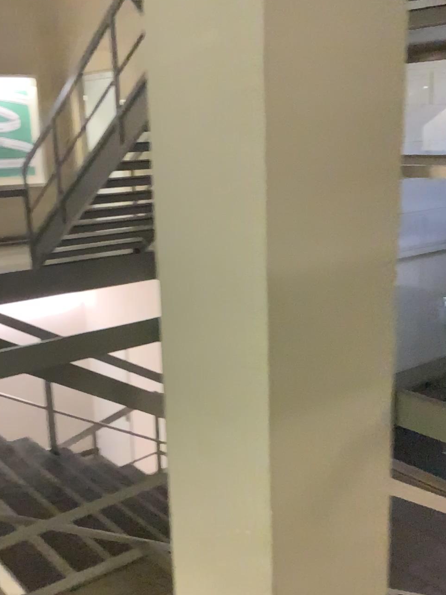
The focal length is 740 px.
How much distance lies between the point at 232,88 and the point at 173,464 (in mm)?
843

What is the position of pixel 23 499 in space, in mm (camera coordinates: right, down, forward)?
(-1047, 1061, 3850)

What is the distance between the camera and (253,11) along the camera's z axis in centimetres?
129

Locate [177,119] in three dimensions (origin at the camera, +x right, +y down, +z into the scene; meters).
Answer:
(-0.09, -0.36, 1.50)

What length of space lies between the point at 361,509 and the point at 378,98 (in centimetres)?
88

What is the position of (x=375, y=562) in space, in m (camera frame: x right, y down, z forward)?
(0.36, 0.62, 1.71)

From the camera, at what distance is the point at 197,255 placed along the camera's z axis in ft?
4.98

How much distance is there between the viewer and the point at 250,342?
4.75 ft

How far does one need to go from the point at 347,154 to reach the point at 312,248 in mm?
192

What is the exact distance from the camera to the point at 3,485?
3937mm

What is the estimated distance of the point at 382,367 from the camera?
1582 mm

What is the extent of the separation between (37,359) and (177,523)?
0.70 metres

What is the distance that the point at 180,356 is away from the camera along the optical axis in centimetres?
162

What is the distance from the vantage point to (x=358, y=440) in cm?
160

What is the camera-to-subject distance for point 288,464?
1.49 m

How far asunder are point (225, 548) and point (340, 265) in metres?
0.66

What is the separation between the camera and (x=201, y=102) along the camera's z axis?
4.71 ft
